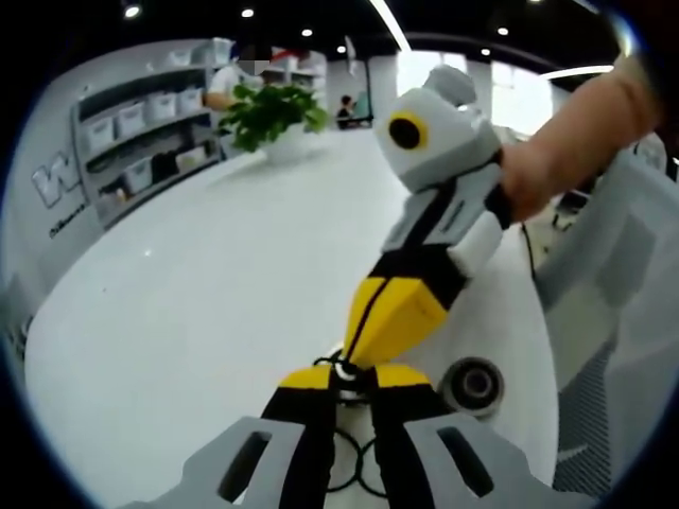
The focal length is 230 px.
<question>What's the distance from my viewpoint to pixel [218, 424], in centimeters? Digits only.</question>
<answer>10.3</answer>
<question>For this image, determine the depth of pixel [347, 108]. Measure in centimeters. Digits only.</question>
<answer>342.3</answer>
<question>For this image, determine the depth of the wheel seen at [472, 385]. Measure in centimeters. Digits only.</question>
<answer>9.9</answer>
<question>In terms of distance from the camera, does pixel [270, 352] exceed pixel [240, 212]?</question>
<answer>no</answer>
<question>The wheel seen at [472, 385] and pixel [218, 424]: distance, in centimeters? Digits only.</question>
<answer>16.3</answer>
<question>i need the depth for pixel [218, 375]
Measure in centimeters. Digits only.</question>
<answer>13.4</answer>
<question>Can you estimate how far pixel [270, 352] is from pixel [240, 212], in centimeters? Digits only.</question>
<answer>30.0</answer>
